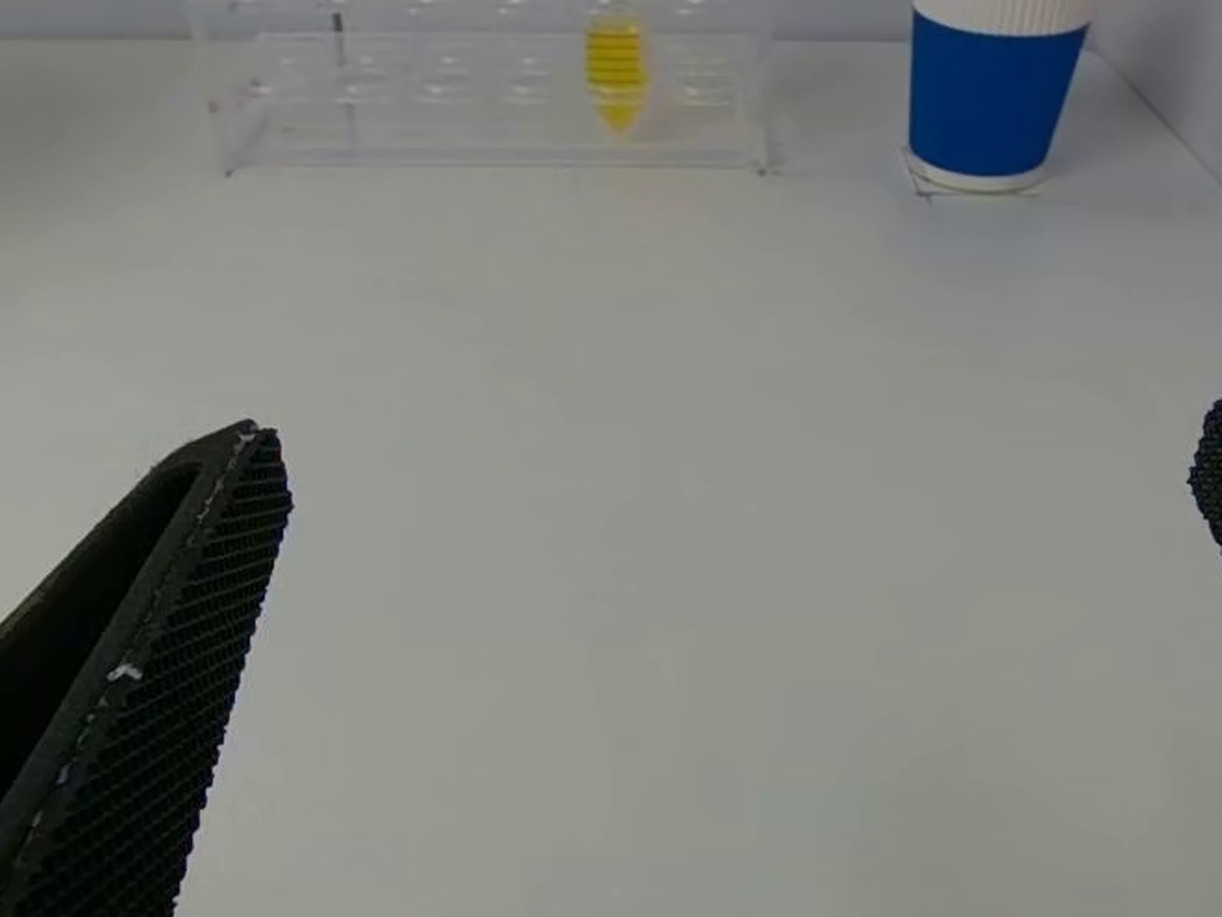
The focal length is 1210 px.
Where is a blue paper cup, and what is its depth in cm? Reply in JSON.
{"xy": [997, 17], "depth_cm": 45.4}
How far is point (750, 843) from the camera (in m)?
0.25
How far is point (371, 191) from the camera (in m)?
0.50
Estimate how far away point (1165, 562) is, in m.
0.33
